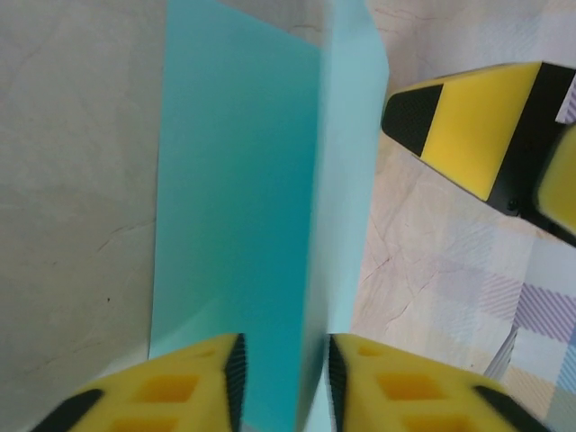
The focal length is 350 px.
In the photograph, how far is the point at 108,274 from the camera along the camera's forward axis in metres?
0.084

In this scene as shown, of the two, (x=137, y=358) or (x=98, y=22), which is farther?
(x=137, y=358)

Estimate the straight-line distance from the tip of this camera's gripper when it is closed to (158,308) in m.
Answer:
0.036

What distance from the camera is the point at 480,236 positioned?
0.314 metres

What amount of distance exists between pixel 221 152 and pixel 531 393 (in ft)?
2.733

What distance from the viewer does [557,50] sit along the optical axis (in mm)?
365

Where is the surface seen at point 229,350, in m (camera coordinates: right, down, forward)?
(-0.012, 0.029, 0.077)

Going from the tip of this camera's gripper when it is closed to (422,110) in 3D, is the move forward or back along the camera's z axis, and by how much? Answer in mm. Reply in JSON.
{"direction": "forward", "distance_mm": 44}

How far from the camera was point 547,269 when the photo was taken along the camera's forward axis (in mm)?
607

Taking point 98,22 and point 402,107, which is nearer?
point 98,22

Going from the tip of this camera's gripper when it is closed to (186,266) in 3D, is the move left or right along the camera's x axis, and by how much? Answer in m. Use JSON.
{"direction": "left", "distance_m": 0.027}

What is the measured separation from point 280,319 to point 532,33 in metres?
0.327

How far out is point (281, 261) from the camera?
0.105 m

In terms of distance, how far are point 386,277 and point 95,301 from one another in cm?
15.2

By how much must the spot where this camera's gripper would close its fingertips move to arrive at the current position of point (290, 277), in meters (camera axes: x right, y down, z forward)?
(0.001, -0.017, 0.013)

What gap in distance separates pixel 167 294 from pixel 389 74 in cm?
12.4

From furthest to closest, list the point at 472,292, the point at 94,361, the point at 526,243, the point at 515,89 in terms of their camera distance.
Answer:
the point at 526,243 → the point at 472,292 → the point at 515,89 → the point at 94,361

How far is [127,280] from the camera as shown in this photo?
0.288 ft

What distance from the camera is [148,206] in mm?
87

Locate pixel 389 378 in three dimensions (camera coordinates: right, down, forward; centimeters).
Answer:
(2.1, 3.1, 6.8)

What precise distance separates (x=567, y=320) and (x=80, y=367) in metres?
0.761

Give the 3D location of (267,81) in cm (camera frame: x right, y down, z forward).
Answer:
(-0.4, -3.7, 9.6)

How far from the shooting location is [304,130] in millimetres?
101

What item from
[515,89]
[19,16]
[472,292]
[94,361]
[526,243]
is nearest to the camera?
[19,16]

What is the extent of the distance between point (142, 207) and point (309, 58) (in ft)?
0.203

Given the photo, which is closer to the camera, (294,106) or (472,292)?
(294,106)

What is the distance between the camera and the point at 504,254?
0.410 metres
